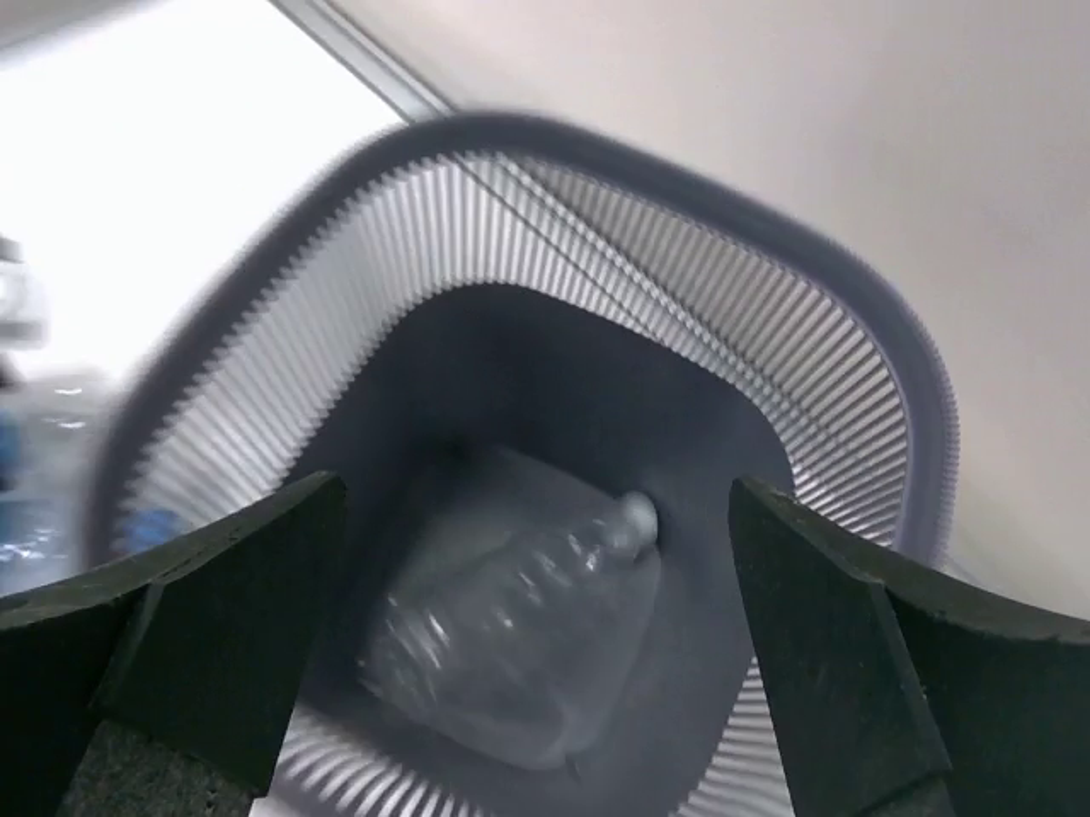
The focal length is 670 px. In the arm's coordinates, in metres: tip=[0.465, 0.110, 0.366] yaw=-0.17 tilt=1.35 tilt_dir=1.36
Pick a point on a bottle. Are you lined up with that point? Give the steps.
Bottle: pixel (508, 656)
Spot straight below the gripper: (479, 658)
Offset right in the image ≈ 0.020 m
Offset up in the image ≈ 0.001 m
Image right, in the arm's axes = (cos(yaw), sin(yaw)) = (cos(-0.17), sin(-0.17)) = (0.986, -0.169)
Image up, in the arm's axes = (-sin(yaw), cos(yaw)) = (0.169, 0.986)
Move = offset right × image right + offset up × image up = 0.020 × (0.986, -0.169) + 0.001 × (0.169, 0.986) = (0.020, -0.002) m
New position = tip + move = (0.465, 0.110) + (0.020, -0.002) = (0.485, 0.108) m
Distance to move = √(0.020² + (-0.002)²) = 0.02010 m
Lined up (within 0.02 m)? 0.02010 ≥ 0.02, so no
